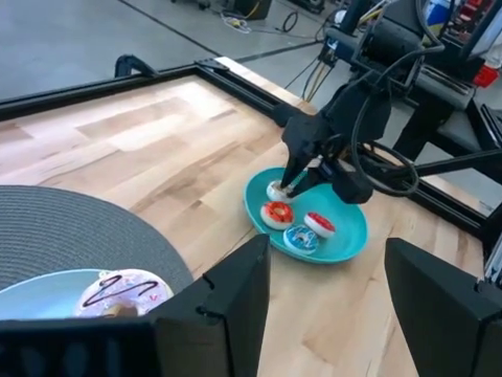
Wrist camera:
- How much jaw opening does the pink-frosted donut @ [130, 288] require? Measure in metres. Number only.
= 0.035
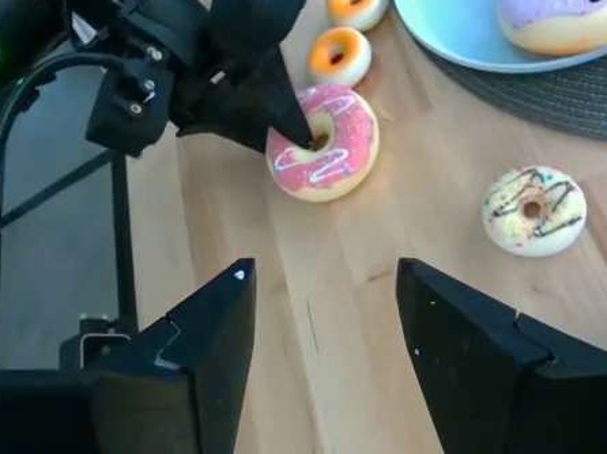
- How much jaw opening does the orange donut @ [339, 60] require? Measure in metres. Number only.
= 0.045
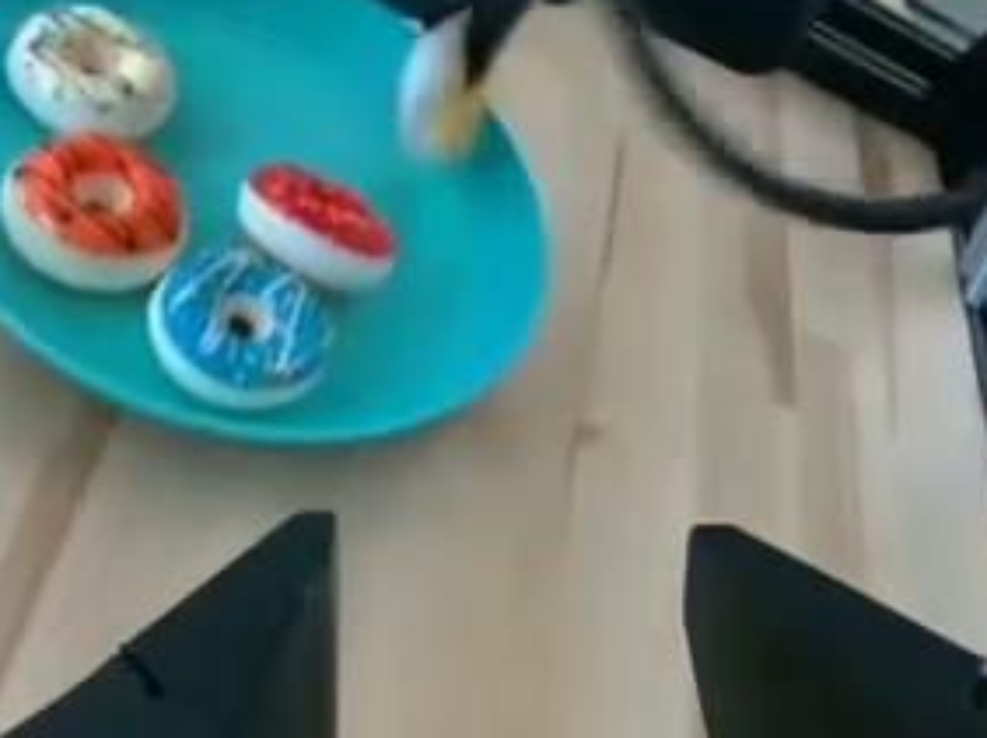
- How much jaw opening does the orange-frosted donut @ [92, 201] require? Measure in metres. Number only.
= 0.047
